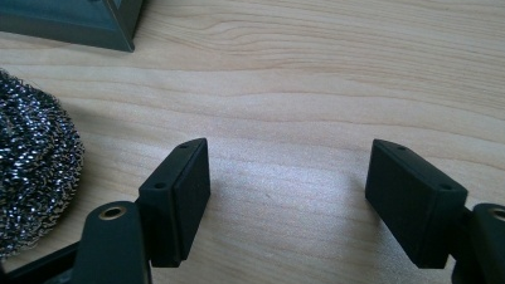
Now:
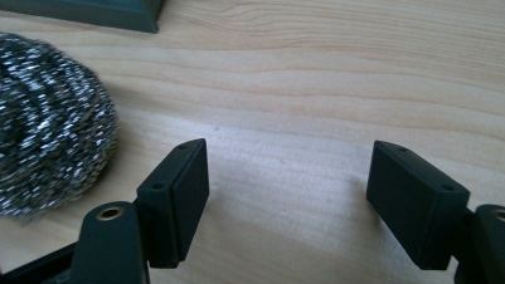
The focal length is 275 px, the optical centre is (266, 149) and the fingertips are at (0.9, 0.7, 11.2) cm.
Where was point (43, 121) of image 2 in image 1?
out of view
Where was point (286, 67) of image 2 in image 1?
[271, 89]
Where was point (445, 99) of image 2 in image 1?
[437, 125]
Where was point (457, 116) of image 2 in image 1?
[451, 142]
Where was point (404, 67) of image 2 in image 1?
[395, 90]
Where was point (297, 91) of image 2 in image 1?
[283, 115]
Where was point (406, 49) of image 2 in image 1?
[395, 71]
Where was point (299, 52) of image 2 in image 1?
[285, 73]
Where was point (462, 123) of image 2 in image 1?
[456, 151]
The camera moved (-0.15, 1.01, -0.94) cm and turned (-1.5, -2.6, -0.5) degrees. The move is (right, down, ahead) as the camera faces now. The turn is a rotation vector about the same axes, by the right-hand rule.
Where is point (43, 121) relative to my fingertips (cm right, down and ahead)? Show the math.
Same point in image 1: out of view, so can't triangulate
Depth ≈ 8.7 cm
Right of the camera = (x − centre x) × depth / focal length = (43 − 266) × 8.7 / 275 = -7.1 cm
Down from the camera = (y − centre y) × depth / focal length = (121 − 149) × 8.7 / 275 = -0.9 cm
Offset = (right, down, depth) − fingertips = (-7.1, -0.9, 8.7) − (0.9, 0.7, 11.2) = (-8.0, -1.6, -2.5) cm
Would closing now pinch that exact spot? no
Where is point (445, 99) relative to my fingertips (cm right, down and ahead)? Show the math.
Same point in image 1: (437, 125)
Lens distortion: small
With the camera's turn undone = (437, 125) rotated by (1.5, 2.6, 0.5) degrees = (456, 118)
Disparity in y = 118 − 99 = 19 px
Pixels from centre = 118 − 149 = -31 px
Depth = (focal length × move down − pixels from centre × move ahead) / disparity = (275 × 1.01 − (-31) × (-0.94)) / 19 = (277.75 − 29.14) / 19 = 248.61 / 19 = 13.1 cm
Right of the camera = (x − centre x) × depth / focal length = (445 − 266) × 13.1 / 275 = 8.5 cm
Down from the camera = (y − centre y) × depth / focal length = (99 − 149) × 13.1 / 275 = -2.4 cm
Offset = (right, down, depth) − fingertips = (8.5, -2.4, 13.1) − (0.9, 0.7, 11.2) = (7.6, -3.1, 1.9) cm
Would closing now pinch that exact spot? no
